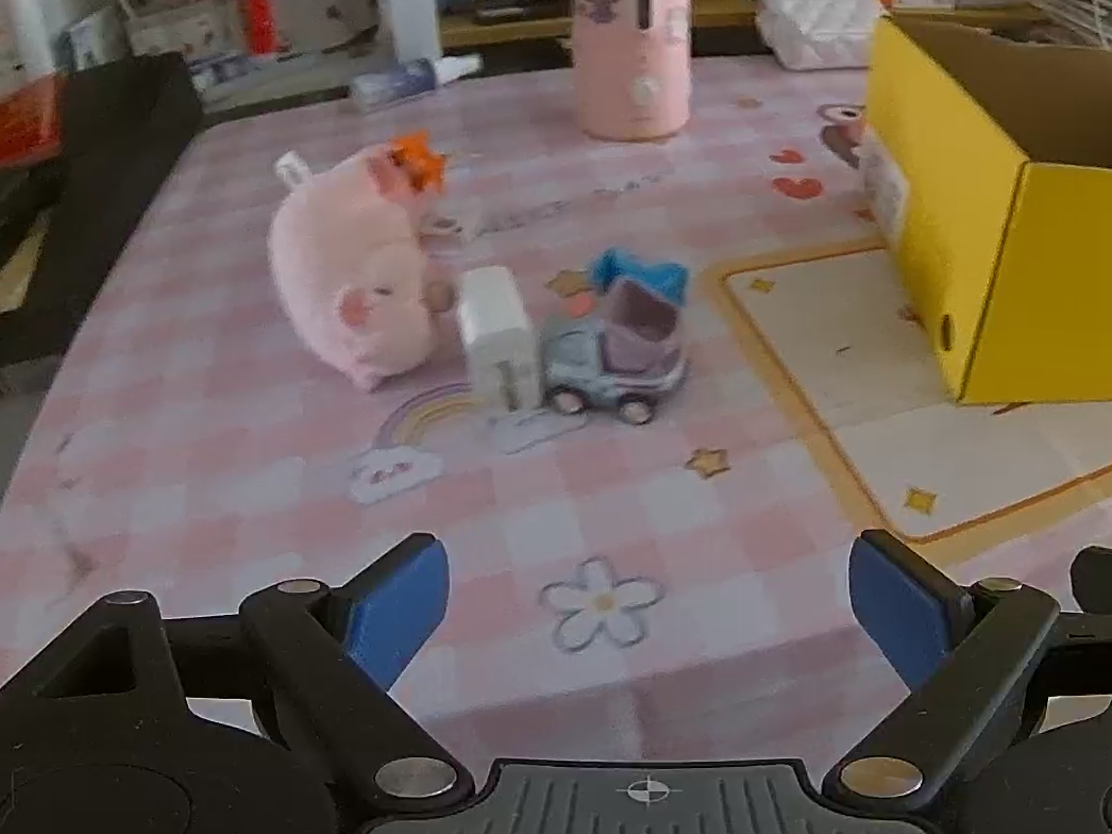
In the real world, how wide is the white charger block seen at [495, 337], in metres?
Around 0.031 metres across.
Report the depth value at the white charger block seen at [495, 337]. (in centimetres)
Roughly 30.3 centimetres.
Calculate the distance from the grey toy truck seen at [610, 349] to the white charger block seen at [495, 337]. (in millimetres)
Close to 45 millimetres.
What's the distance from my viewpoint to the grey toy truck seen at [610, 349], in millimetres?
The depth is 311 millimetres.
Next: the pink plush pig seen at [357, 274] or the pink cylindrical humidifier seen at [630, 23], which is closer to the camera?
Going with the pink plush pig.
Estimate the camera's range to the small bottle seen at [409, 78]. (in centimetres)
About 61.6 centimetres from the camera.
